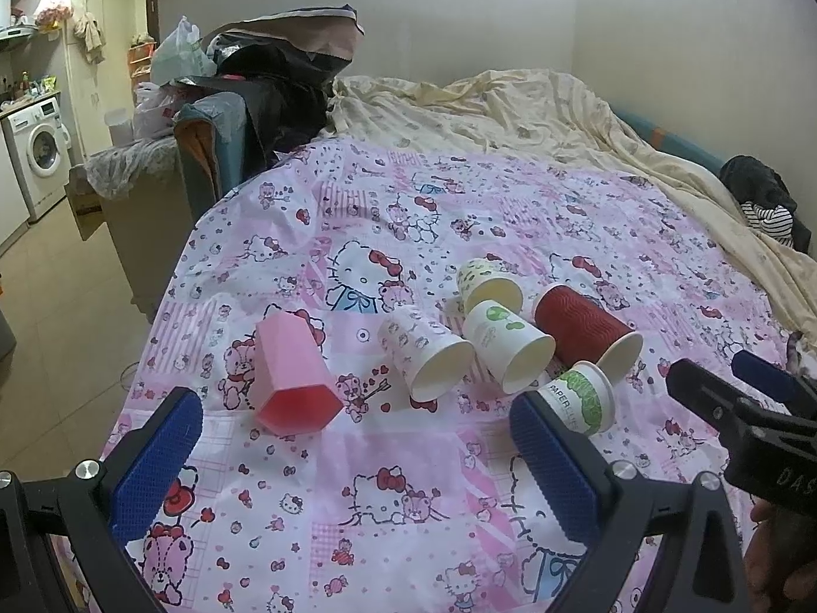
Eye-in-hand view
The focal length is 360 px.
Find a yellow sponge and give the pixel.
not in the image
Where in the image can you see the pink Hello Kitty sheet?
(382, 499)
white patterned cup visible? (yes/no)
yes
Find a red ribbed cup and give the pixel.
(585, 331)
